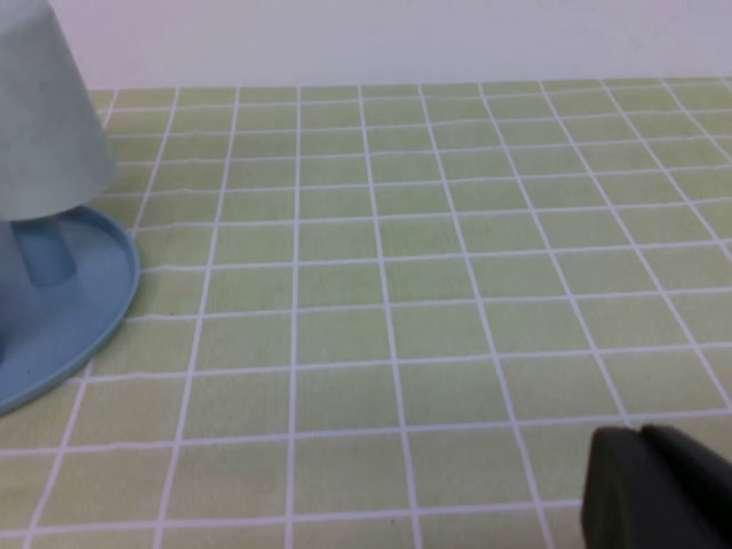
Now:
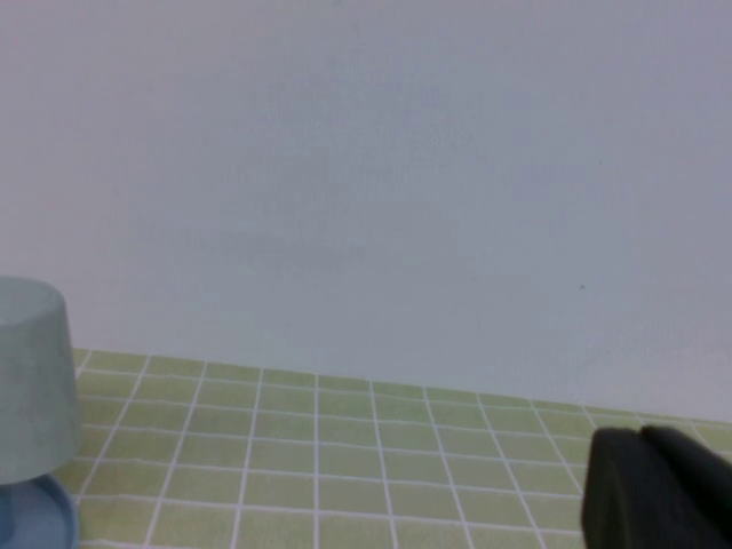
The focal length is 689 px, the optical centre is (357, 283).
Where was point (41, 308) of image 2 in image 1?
[25, 15]
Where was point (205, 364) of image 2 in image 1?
[238, 89]
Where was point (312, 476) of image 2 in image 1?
[367, 186]
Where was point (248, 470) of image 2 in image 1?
[300, 188]
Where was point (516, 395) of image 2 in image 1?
[584, 77]
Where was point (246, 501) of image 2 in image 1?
[302, 216]
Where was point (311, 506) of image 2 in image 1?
[370, 213]
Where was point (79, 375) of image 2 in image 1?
[110, 116]
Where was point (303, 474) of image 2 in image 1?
[358, 185]
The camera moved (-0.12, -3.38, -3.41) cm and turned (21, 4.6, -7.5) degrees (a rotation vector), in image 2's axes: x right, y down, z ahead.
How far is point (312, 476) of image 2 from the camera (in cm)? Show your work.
In image 1: (367, 186)
Lens distortion: small
Without the rotation = (367, 186) rotated by (-21, -4.6, 7.5) degrees = (307, 440)
Shift in y = 440 - 476 = -36 px
Pixels from centre = 440 - 283 = 157 px
Depth = (focal length * move down - pixels from centre * move ahead) / shift = (689 * (-3.38) - 157 * (-3.41)) / (-36) = (-2328.82 - (-535.37)) / (-36) = -1793.45 / (-36) = 49.8 cm
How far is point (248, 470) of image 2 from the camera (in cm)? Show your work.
In image 1: (300, 188)
Lens distortion: small
Without the rotation = (300, 188) rotated by (-21, -4.6, 7.5) degrees = (238, 433)
Shift in y = 433 - 470 = -37 px
Pixels from centre = 433 - 283 = 150 px
Depth = (focal length * move down - pixels from centre * move ahead) / shift = (689 * (-3.38) - 150 * (-3.41)) / (-37) = (-2328.82 - (-511.5)) / (-37) = -1817.32 / (-37) = 49.1 cm
